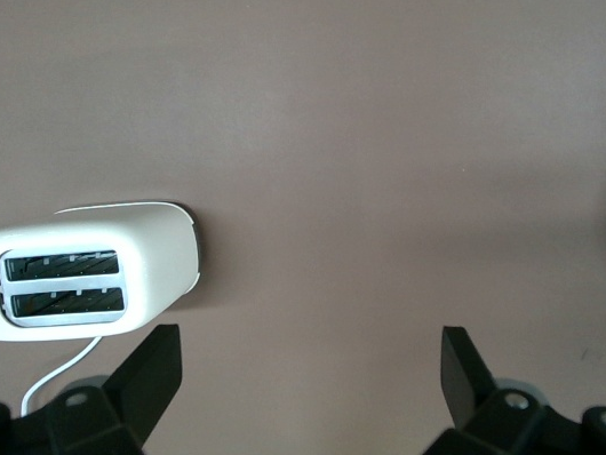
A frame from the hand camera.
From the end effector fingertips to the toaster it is 16.5 inches.
